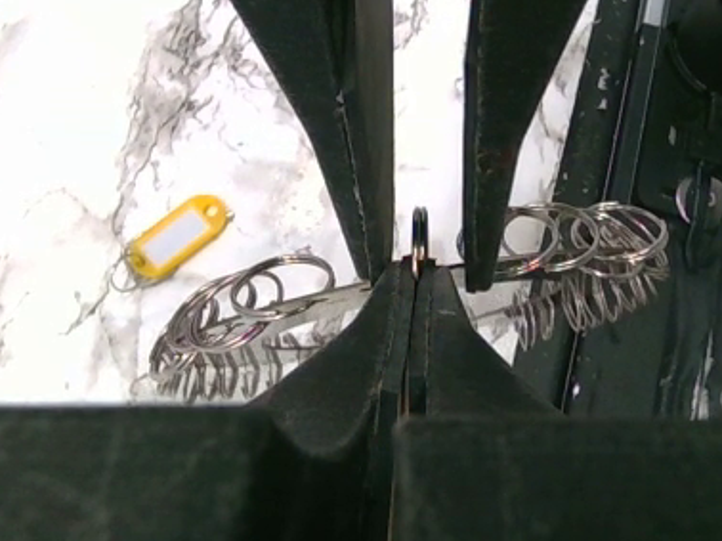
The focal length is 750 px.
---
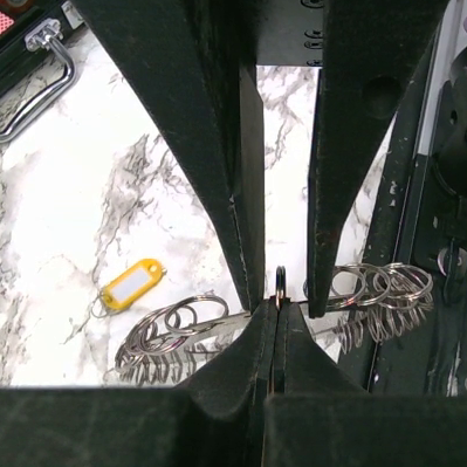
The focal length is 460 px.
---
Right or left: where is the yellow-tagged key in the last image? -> left
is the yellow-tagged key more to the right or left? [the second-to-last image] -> left
